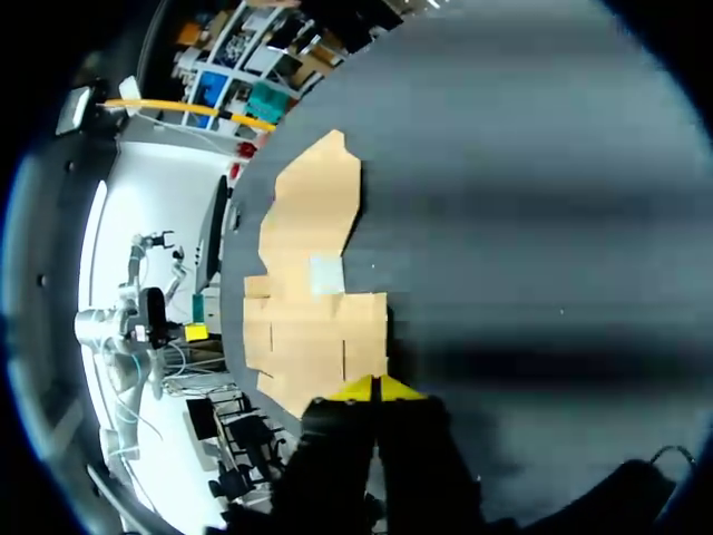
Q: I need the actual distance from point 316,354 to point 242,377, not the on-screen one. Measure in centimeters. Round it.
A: Roughly 41 cm in a straight line.
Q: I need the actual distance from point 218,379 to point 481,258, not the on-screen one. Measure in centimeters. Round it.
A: Roughly 211 cm in a straight line.
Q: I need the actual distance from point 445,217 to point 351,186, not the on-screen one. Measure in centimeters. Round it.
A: Roughly 12 cm in a straight line.
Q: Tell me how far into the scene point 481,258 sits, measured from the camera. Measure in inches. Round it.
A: Depth: 6 in.
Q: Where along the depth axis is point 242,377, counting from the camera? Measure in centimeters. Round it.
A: 52 cm from the camera.
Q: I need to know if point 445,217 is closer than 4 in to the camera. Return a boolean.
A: False
